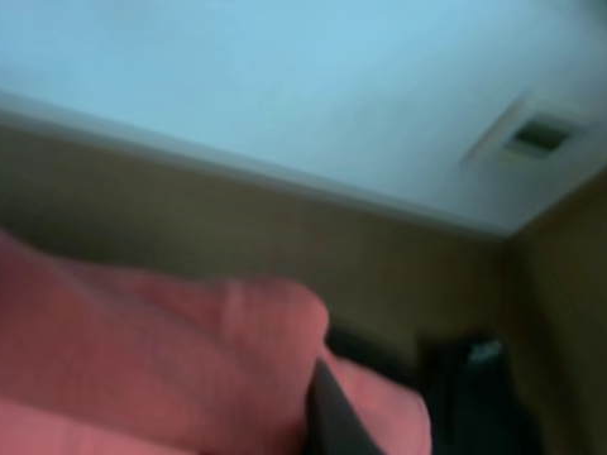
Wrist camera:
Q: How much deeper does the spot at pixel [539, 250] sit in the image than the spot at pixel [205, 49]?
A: 257mm, approximately.
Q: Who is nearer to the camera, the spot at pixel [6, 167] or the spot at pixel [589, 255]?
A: The spot at pixel [6, 167] is closer.
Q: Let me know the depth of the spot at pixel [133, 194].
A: Close to 545mm.
